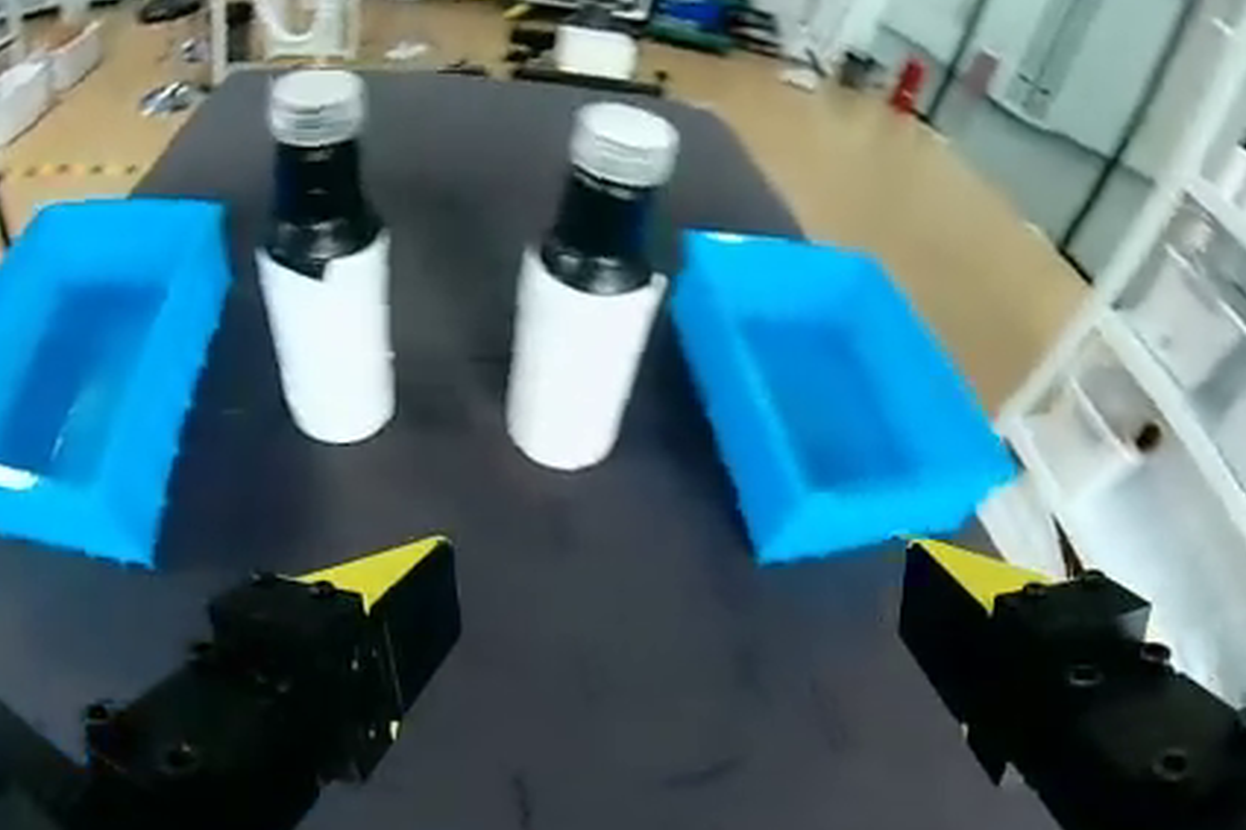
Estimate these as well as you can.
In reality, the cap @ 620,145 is 4 cm wide.
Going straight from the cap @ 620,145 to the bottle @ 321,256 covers 14 cm.
